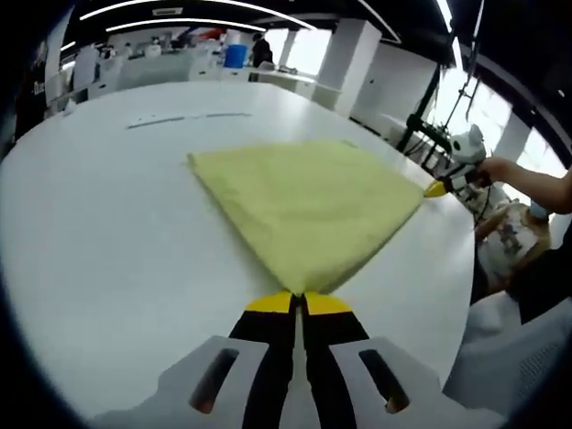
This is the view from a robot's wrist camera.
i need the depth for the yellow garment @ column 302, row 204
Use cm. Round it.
20 cm.
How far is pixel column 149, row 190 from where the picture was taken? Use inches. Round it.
7 in.
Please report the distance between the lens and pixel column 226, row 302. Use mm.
120 mm.
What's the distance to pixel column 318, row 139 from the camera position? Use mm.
386 mm.
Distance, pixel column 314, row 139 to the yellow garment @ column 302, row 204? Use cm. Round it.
23 cm.
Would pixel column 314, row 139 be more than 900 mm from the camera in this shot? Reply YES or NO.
NO.
